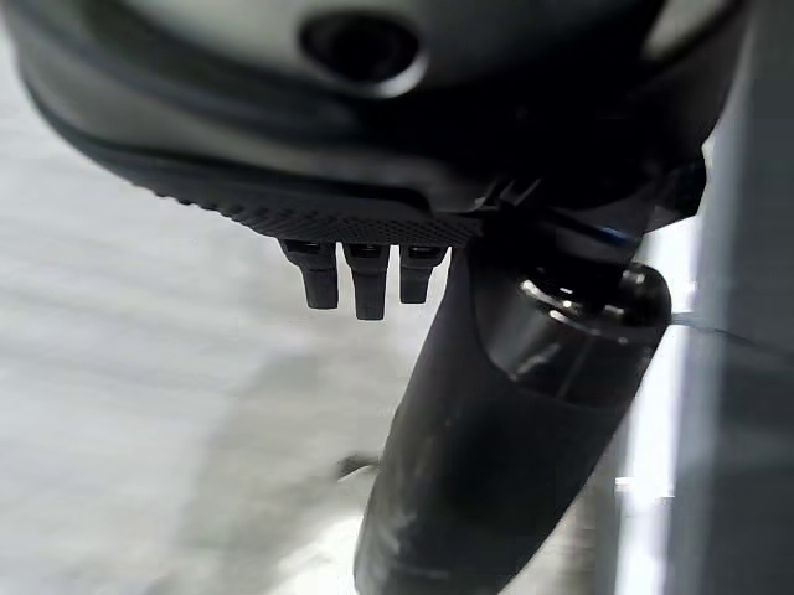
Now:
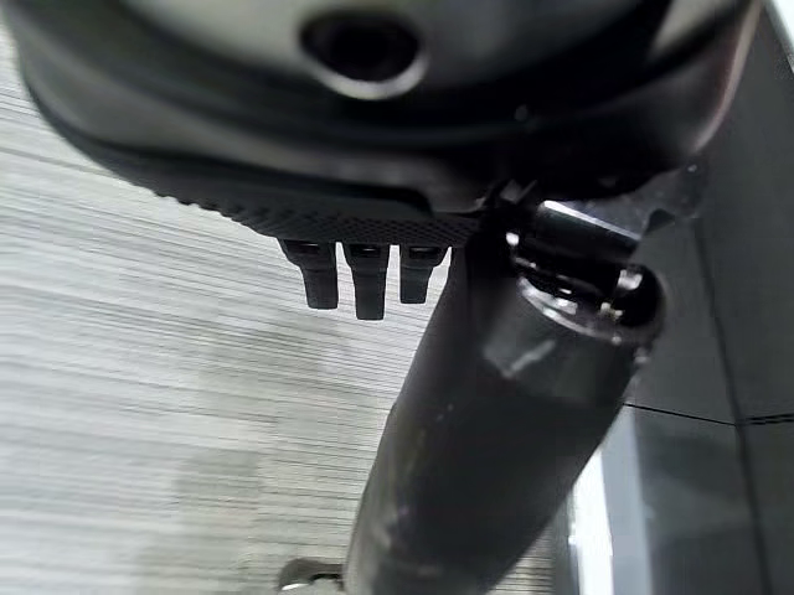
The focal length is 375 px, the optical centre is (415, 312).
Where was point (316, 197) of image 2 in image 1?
on the gripper
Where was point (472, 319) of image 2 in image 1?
on the gripper
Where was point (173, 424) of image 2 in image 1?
[213, 328]
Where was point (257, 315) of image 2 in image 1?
hidden
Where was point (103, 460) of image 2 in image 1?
[147, 358]
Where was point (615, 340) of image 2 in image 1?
on the gripper
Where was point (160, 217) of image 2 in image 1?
hidden
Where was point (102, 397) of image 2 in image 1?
[142, 297]
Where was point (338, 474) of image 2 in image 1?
[374, 387]
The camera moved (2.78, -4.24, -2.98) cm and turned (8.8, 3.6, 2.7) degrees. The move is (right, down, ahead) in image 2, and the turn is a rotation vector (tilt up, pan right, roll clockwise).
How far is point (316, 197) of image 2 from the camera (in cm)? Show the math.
Same point in image 1: it moves with the camera, so can't triangulate
Estimated depth ≈ 6.7 cm
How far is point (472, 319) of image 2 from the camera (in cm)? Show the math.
Same point in image 1: it moves with the camera, so can't triangulate
Estimated depth ≈ 7.4 cm
